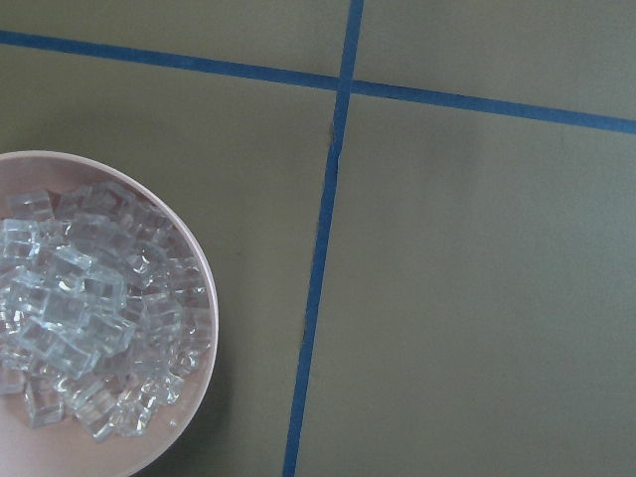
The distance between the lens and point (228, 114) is 35.2 centimetres.
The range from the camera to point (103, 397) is 31.0 centimetres.
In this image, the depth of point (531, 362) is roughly 36.4 centimetres.
